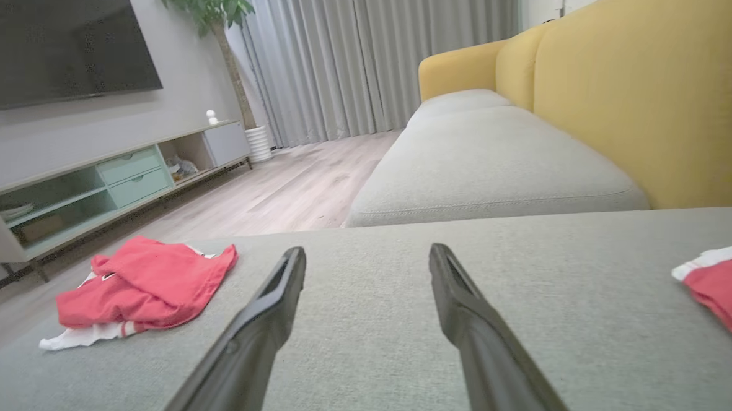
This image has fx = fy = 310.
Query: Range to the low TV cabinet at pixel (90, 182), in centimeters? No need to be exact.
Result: About 183 centimeters from the camera.
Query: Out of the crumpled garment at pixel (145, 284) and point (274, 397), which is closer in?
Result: It looks like point (274, 397) is nearer.
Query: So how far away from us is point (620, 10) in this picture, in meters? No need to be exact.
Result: Roughly 0.67 meters from the viewpoint.
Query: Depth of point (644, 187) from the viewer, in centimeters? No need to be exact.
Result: Around 55 centimeters.
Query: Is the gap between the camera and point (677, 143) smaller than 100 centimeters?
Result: yes
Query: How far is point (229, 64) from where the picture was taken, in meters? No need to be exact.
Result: Close to 3.21 meters.
